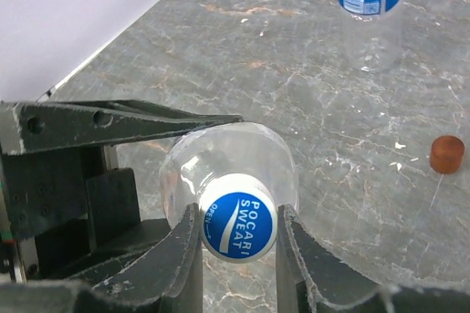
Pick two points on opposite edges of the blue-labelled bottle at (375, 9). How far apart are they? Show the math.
Real size: about 6.0 cm
Edges: (343, 9), (402, 9)
Size in pixels = 402 - 343 = 59 px
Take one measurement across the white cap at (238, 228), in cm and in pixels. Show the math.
Real size: about 3.2 cm
Edges: (238, 173), (238, 262)
Size in pixels = 262 - 173 = 89 px
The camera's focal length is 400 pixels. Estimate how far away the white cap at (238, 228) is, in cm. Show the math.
Distance = focal length * real size / size in pixels = 400 * 3.2 / 89 = 14.4 cm
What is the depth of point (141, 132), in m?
0.203
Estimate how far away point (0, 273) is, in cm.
17.6
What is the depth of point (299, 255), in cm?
9.4
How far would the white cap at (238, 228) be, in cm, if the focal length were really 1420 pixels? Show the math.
Distance = focal length * real size / size in pixels = 1420 * 3.2 / 89 = 51.1 cm
